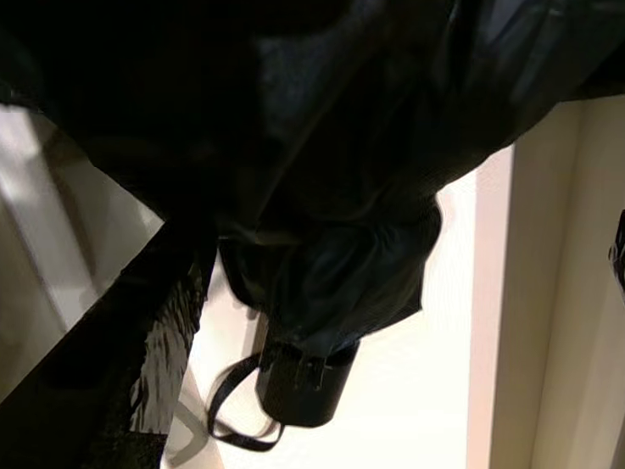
Operator: Please identify which of the spot at (559, 319) and the drawer floor at (398, 460) is nearest the camera.
Robot: the spot at (559, 319)
Operator: Guess how far the spot at (240, 369) is from the lens.
Robot: 0.259 m
Operator: Which of these two is further from the camera: the spot at (255, 455), the spot at (588, 370)?
Robot: the spot at (255, 455)
